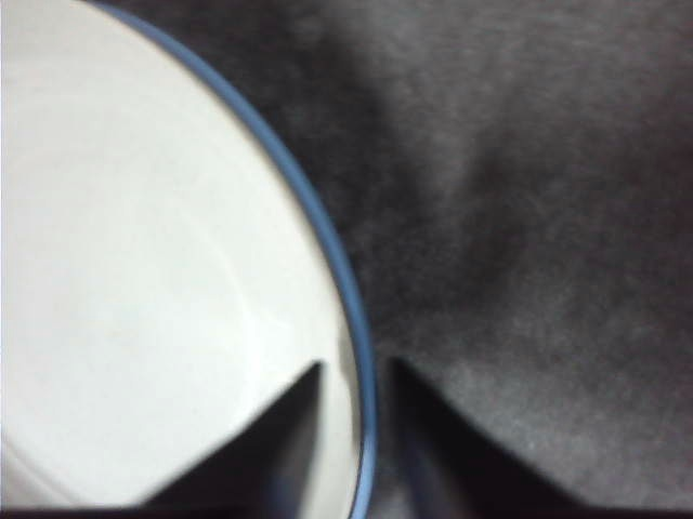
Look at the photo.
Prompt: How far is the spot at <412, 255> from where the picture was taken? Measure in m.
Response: About 0.130 metres

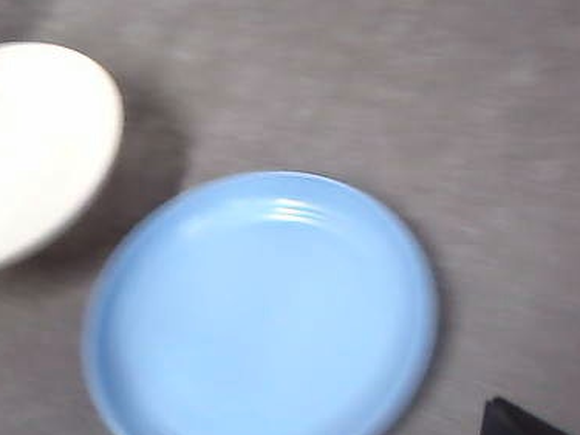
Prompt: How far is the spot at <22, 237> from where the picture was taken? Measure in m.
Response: About 0.458 metres

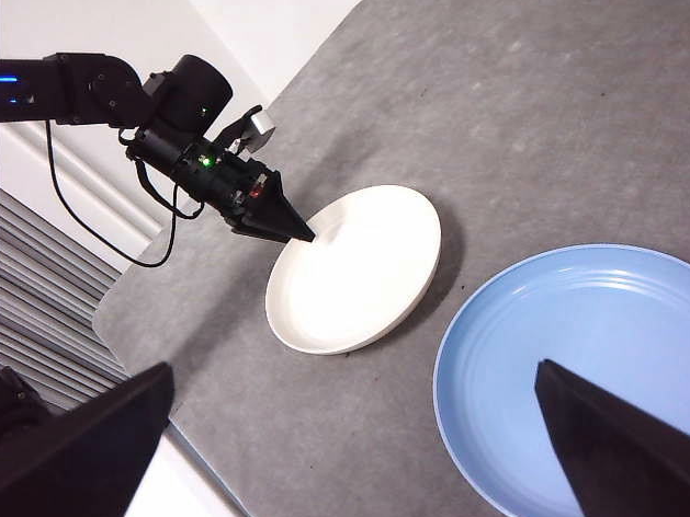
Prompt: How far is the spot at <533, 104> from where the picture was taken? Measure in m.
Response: About 0.523 metres

